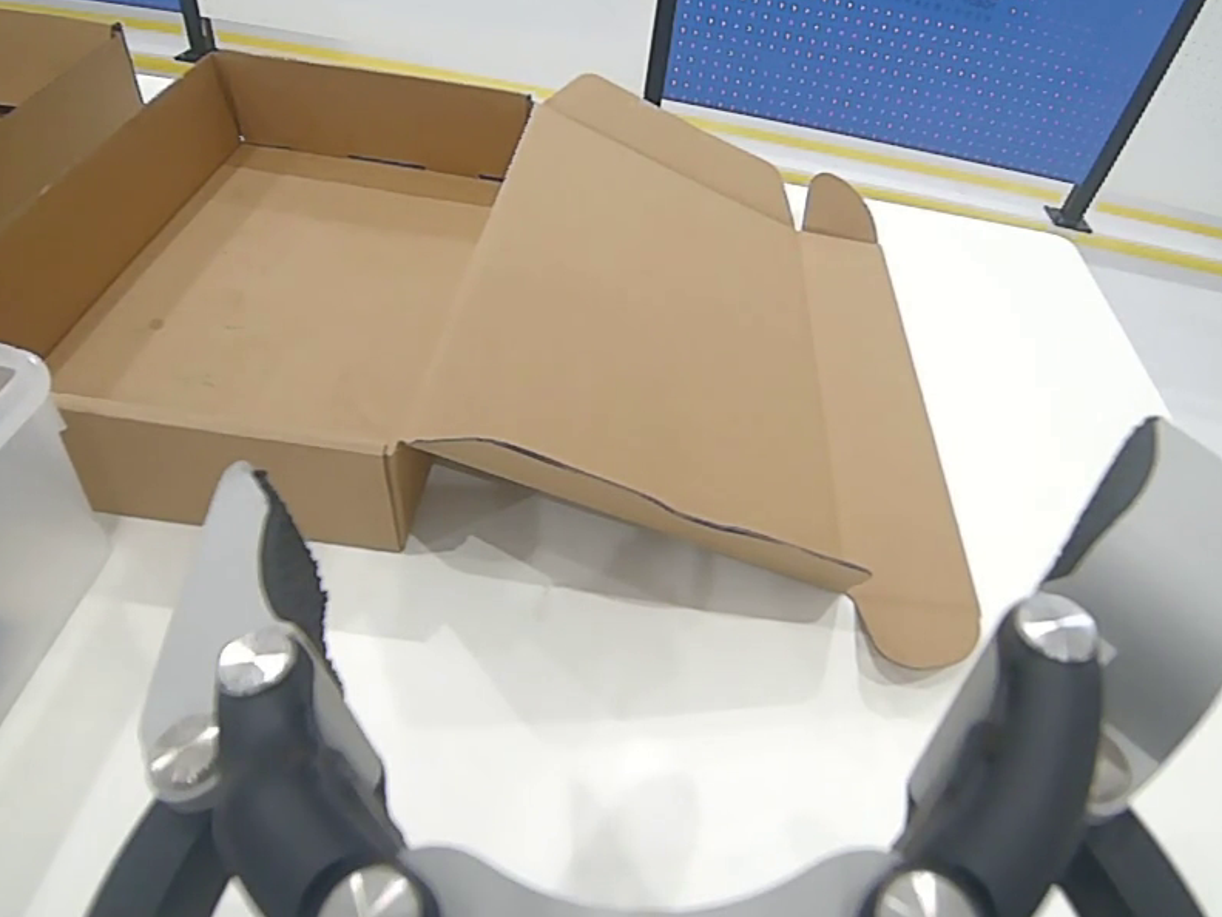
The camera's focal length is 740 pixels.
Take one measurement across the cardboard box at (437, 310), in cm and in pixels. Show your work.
Actual span: about 47.7 cm
Opposite edges: (7, 227), (922, 404)
Apparent span = sqrt((922 - 7)^2 + (404 - 227)^2) = 932 px
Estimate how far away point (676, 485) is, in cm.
31.7
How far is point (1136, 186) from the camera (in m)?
2.364
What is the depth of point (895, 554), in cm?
34.9
